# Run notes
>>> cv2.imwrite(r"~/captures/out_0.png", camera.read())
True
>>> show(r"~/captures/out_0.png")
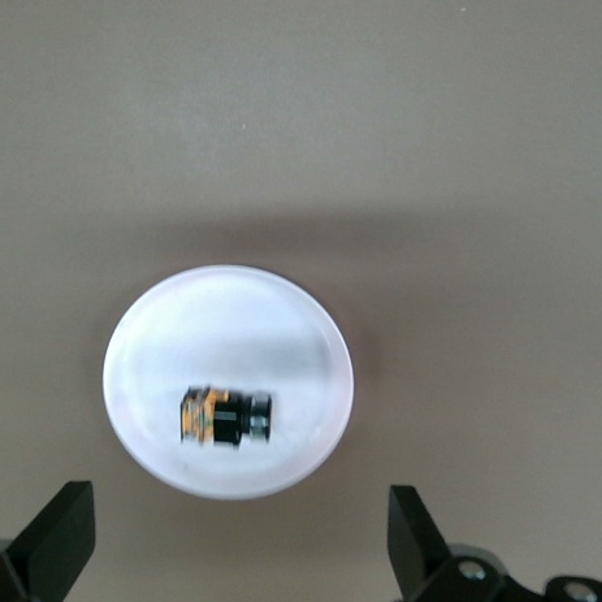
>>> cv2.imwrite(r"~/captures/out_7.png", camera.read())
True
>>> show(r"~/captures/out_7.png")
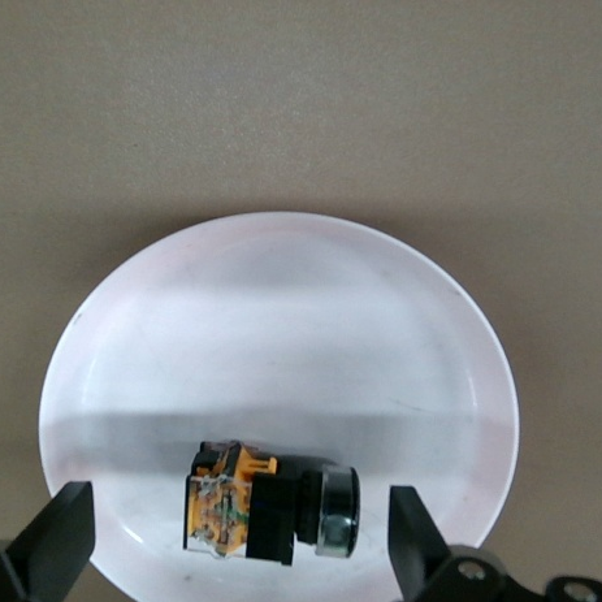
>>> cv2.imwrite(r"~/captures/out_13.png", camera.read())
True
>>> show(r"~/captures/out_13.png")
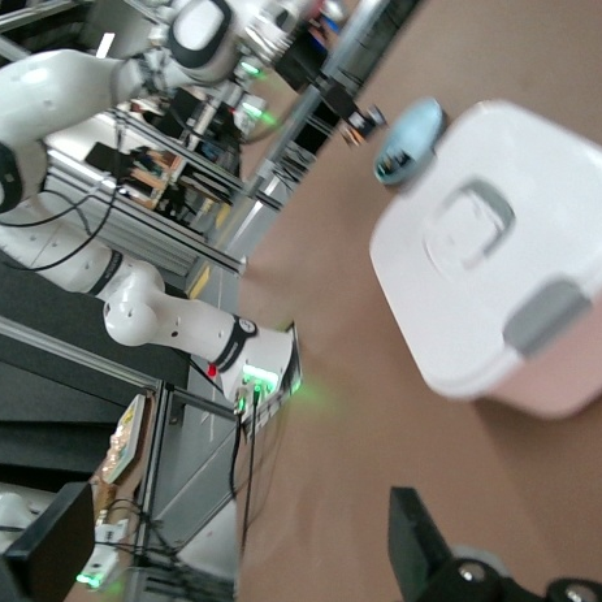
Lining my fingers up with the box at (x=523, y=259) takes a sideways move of 22.3 centimeters right.
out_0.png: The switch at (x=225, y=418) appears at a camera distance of 36.5 centimeters.
